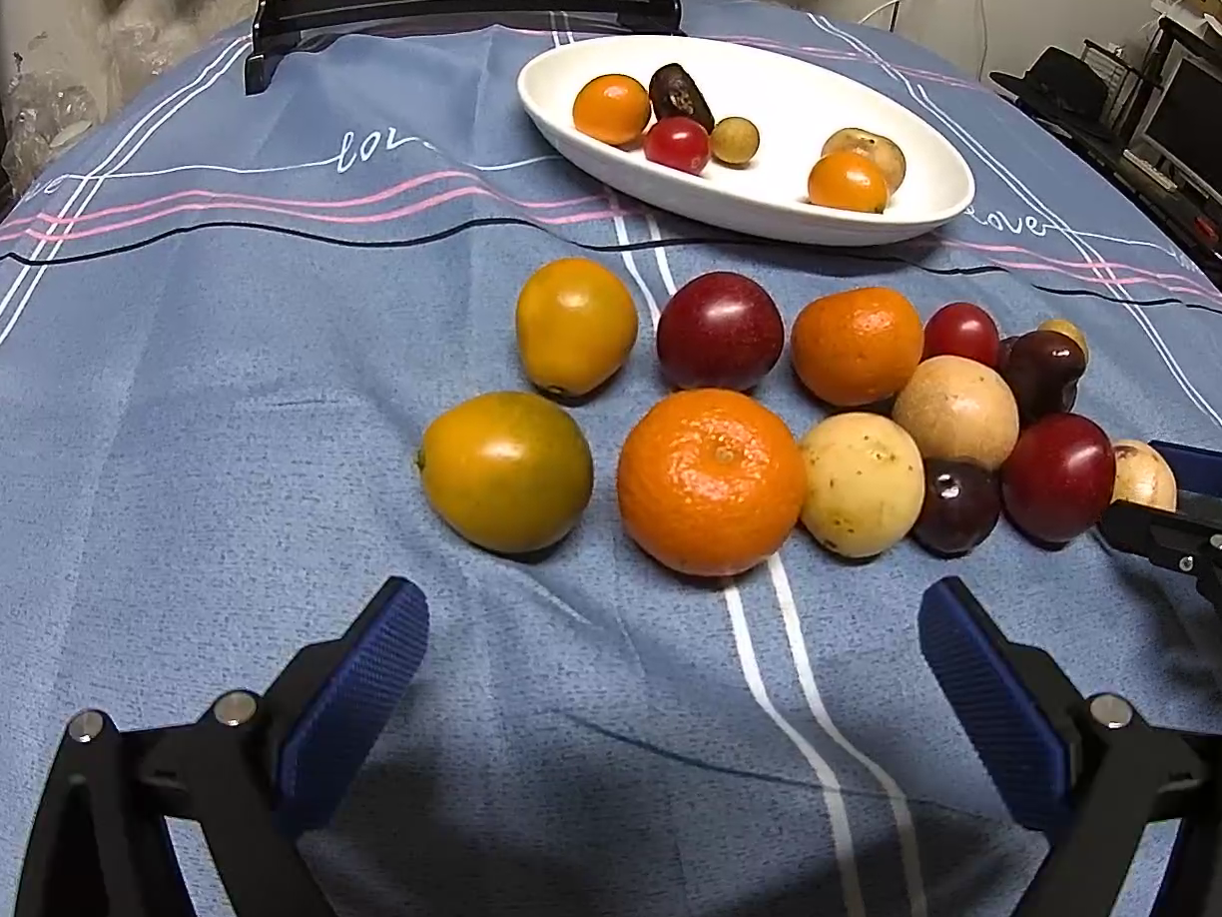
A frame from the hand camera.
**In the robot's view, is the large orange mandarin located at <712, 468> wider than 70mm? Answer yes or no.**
No

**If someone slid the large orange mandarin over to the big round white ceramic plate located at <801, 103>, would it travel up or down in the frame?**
Up

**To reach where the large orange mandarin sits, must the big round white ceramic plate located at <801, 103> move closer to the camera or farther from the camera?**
Closer

